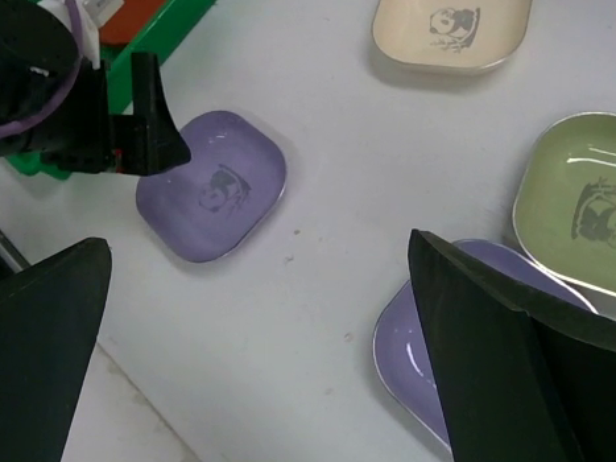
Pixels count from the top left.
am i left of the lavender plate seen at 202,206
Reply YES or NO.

NO

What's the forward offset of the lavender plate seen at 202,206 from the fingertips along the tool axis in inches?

The gripper's remaining advance to be level with the lavender plate seen at 202,206 is 9.6 in.

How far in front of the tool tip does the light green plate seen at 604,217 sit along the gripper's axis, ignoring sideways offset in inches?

Depth-wise, along the approach, the light green plate seen at 604,217 lies in front of the fingers by 6.3 in.

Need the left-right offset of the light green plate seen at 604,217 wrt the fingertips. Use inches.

The lateral move that lines the hand up with the light green plate seen at 604,217 is 10.6 in right.

